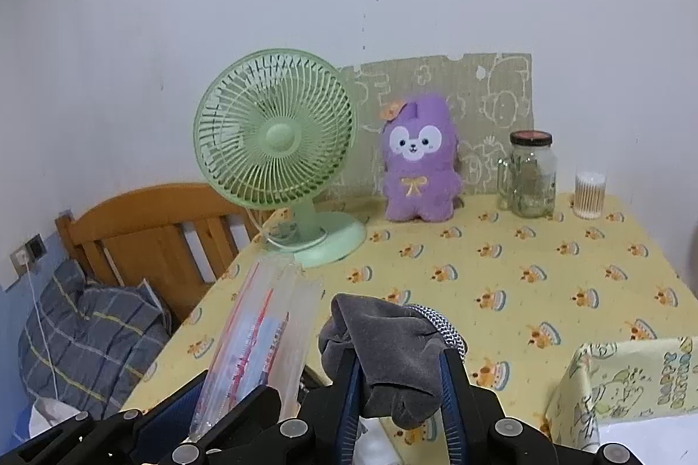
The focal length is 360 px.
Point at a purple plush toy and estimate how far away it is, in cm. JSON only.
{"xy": [419, 168], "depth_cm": 57.6}
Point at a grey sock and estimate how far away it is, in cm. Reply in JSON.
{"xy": [387, 353], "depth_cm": 11.3}
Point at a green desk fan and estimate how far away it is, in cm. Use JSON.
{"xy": [281, 151], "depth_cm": 40.2}
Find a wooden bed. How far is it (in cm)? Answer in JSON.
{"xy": [158, 226], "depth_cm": 79.9}
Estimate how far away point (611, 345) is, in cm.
19.9
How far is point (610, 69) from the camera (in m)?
0.511
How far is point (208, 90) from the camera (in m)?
0.344
